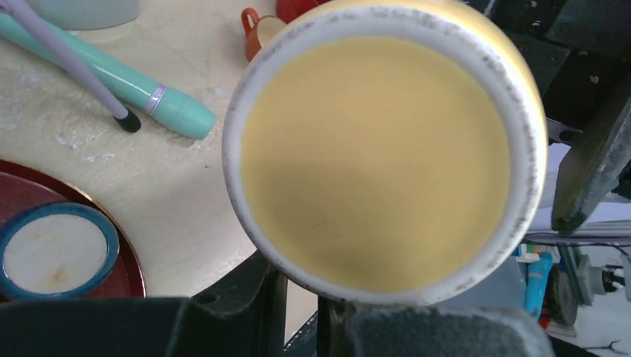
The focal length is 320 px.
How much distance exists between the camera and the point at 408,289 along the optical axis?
68 mm

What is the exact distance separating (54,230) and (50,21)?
0.685 ft

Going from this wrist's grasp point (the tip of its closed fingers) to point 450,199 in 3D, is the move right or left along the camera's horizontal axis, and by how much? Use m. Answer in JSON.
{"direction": "right", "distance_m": 0.033}

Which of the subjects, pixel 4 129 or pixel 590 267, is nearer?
pixel 4 129

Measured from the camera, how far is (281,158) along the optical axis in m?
0.07

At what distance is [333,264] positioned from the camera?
2.79 inches

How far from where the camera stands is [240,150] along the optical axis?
0.224 feet

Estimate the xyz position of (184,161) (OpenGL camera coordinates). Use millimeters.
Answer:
(-164, 24, -386)

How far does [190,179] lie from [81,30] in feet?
0.62

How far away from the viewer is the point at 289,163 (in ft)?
0.22

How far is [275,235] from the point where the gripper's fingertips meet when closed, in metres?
0.08

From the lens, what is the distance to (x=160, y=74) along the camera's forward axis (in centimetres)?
37.8

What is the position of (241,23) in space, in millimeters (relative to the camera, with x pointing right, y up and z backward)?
(-114, 228, -458)

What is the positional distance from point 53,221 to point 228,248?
0.19 meters

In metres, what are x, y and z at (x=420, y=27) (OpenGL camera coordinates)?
(0.017, 0.026, -0.053)

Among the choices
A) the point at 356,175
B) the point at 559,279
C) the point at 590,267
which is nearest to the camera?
the point at 356,175

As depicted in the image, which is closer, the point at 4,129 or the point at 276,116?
the point at 276,116

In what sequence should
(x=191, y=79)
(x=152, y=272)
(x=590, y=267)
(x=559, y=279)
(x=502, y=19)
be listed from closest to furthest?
1. (x=502, y=19)
2. (x=152, y=272)
3. (x=191, y=79)
4. (x=590, y=267)
5. (x=559, y=279)

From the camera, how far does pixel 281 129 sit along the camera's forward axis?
0.215 feet

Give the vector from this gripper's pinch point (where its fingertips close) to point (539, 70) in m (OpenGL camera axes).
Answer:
(0.119, 0.080, -0.012)

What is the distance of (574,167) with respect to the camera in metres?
0.13

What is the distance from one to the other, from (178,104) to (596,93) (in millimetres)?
350

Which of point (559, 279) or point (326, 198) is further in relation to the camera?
point (559, 279)

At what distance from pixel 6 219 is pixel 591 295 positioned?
1.75 meters

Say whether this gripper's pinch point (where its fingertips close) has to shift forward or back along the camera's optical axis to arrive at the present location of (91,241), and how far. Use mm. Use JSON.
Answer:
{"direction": "forward", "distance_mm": 115}

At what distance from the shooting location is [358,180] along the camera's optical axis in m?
0.07

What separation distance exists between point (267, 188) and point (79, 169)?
339 mm
